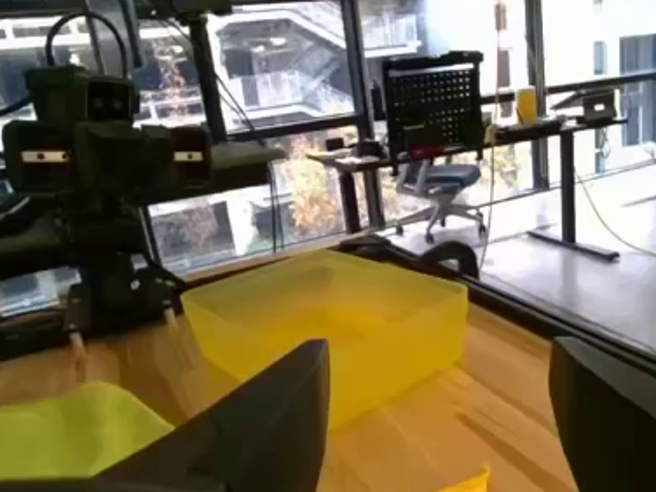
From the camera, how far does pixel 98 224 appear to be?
0.578 meters

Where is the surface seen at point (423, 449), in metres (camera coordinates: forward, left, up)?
(0.400, -0.069, -0.147)

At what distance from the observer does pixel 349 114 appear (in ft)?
10.540

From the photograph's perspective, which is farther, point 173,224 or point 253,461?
point 173,224

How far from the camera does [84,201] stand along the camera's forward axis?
1.861 ft

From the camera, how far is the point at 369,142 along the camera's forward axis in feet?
7.799

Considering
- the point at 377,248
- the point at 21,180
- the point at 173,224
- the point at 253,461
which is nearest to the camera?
the point at 253,461

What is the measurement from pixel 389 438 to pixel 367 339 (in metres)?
0.079

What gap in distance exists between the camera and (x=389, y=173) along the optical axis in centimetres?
309.0

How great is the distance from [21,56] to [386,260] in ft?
8.413

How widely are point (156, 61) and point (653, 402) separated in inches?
113.06

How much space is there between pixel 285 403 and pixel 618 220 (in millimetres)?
3566

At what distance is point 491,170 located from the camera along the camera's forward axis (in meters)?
3.363

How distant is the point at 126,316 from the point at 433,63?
5.586 ft

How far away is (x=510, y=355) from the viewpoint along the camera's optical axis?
518 millimetres

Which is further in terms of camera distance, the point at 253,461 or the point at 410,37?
the point at 410,37

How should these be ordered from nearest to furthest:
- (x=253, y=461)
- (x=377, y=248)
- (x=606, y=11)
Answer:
(x=253, y=461)
(x=377, y=248)
(x=606, y=11)

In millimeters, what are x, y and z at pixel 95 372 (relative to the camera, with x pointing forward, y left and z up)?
(623, 246, -135)

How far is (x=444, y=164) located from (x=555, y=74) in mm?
1372

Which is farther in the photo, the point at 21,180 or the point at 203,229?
the point at 203,229

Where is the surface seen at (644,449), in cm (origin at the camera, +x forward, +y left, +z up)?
(6.8, -4.1, -2.6)

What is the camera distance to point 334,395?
448 millimetres

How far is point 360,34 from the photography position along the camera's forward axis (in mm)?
3203
